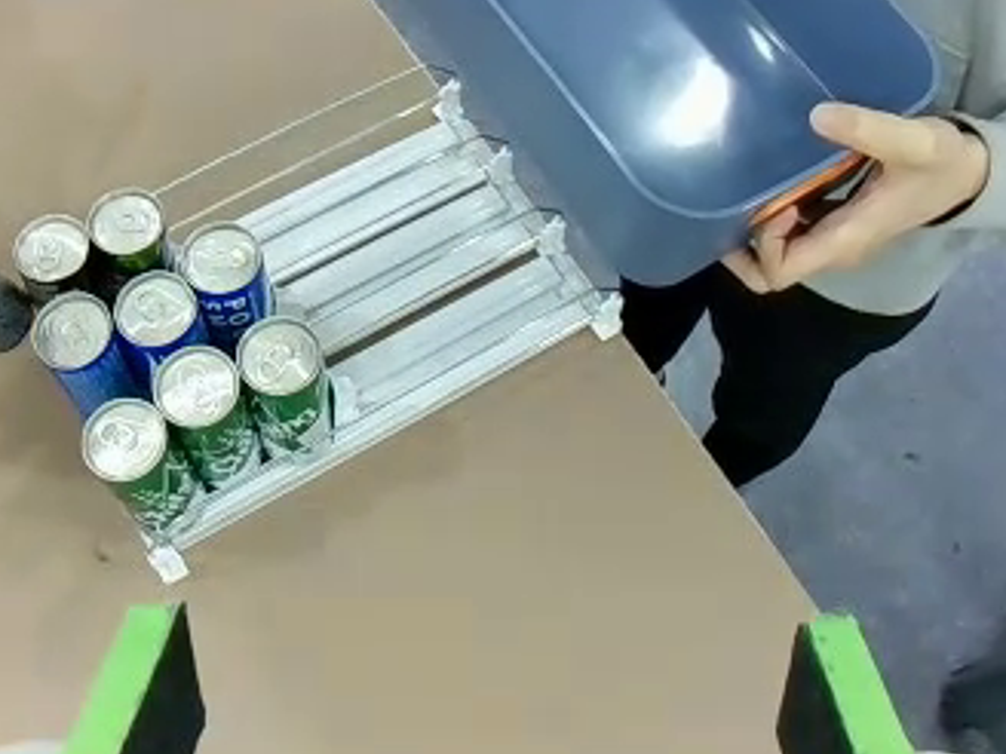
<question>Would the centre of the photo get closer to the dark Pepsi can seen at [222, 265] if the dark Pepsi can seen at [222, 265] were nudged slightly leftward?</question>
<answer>No.</answer>
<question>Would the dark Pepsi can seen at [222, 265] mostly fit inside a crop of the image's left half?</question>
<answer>Yes.</answer>
